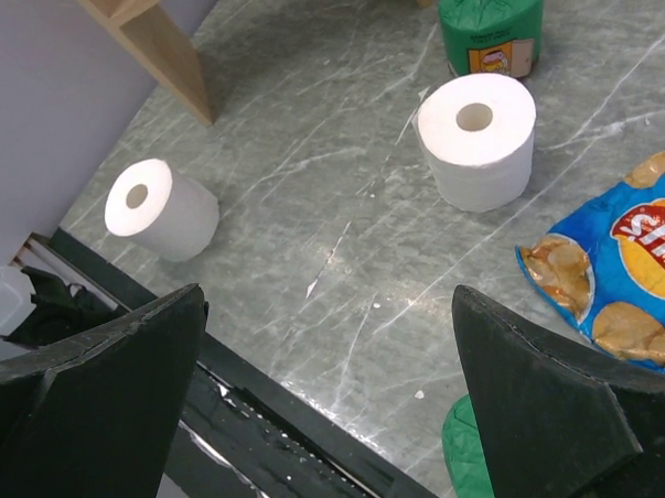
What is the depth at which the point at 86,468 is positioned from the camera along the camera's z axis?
8.4 cm

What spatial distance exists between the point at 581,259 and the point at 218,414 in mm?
432

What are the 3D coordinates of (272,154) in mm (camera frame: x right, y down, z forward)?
(-87, -139, 638)

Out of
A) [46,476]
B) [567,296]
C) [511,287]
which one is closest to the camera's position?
[46,476]

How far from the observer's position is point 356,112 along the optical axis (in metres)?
0.609

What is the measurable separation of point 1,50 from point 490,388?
813 mm

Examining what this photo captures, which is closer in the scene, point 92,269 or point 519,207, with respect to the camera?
point 519,207

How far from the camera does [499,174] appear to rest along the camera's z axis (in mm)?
419

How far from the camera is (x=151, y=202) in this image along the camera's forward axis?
0.547 m

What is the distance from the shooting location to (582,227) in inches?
16.33

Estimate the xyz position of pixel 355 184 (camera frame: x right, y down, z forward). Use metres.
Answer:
(0.031, -0.085, 0.566)

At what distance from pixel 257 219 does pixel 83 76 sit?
1.403 feet

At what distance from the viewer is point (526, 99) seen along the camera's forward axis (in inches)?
16.03

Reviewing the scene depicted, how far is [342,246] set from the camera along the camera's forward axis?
541mm

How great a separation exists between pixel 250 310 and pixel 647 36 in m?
0.581

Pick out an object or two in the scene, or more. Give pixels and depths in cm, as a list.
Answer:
- snack bag (632, 267): 38.9 cm

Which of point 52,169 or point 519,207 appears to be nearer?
point 519,207

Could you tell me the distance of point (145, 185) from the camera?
56.7 cm
